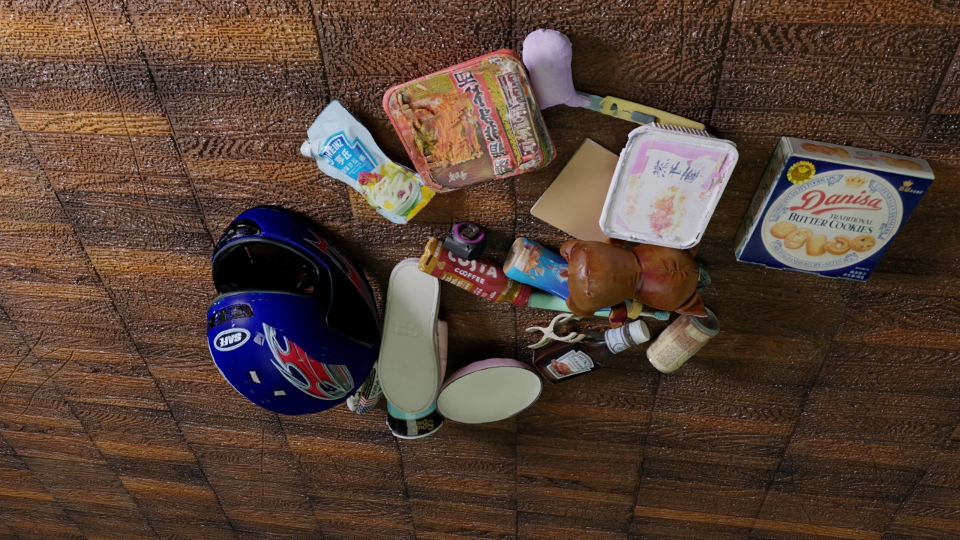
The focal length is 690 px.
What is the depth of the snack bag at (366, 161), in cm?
97.4
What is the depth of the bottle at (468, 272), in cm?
106.1
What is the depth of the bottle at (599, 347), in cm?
114.3
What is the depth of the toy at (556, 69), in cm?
83.7
